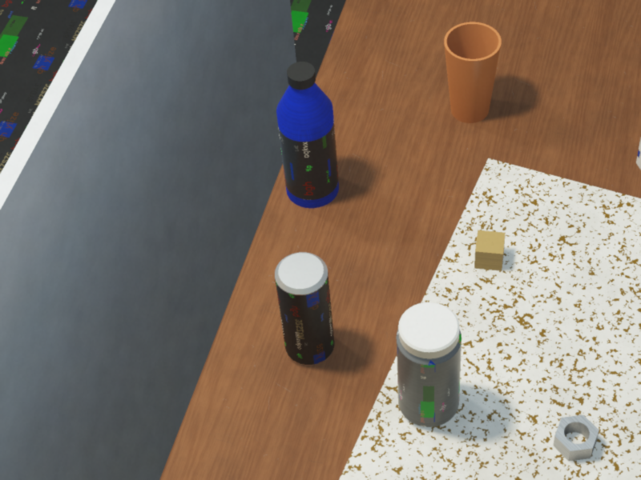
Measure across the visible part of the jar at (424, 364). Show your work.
Real size ≈ 6.0 cm
Edges: (397, 364), (460, 364)
Apparent size = 460 − 397 = 63 px
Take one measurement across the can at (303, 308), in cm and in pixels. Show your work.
Real size ≈ 5.1 cm
Edges: (280, 312), (330, 305)
Apparent size = √((330 − 280)² + (312 − 305)²) = 50 px
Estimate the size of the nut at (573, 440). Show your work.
Real size ≈ 4.8 cm
Edges: (567, 460), (583, 415)
Apparent size = √((583 − 567)² + (460 − 415)²) = 48 px
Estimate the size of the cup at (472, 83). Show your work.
Real size ≈ 12.3 cm
Edges: (472, 22), (472, 122)
Apparent size = 122 − 22 = 100 px
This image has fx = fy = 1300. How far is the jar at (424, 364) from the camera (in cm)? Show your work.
Depth = focal length × real size / apparent size = 1300 × 6.0 / 63 = 123.8 cm
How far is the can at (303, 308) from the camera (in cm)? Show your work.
Depth = focal length × real size / apparent size = 1300 × 5.1 / 50 = 132.6 cm
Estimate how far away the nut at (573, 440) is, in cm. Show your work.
Depth = focal length × real size / apparent size = 1300 × 4.8 / 48 = 130.0 cm
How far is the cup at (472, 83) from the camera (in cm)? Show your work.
Depth = focal length × real size / apparent size = 1300 × 12.3 / 100 = 159.9 cm
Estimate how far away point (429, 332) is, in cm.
122.8
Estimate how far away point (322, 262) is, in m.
1.301
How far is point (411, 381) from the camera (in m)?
1.261
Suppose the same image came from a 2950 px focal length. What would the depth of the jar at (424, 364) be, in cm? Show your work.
Depth = focal length × real size / apparent size = 2950 × 6.0 / 63 = 281.0 cm
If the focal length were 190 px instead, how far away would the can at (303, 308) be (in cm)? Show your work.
Depth = focal length × real size / apparent size = 190 × 5.1 / 50 = 19.4 cm
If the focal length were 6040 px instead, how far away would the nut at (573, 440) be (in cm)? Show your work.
Depth = focal length × real size / apparent size = 6040 × 4.8 / 48 = 604.0 cm
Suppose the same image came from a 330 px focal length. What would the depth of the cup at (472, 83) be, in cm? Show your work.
Depth = focal length × real size / apparent size = 330 × 12.3 / 100 = 40.6 cm
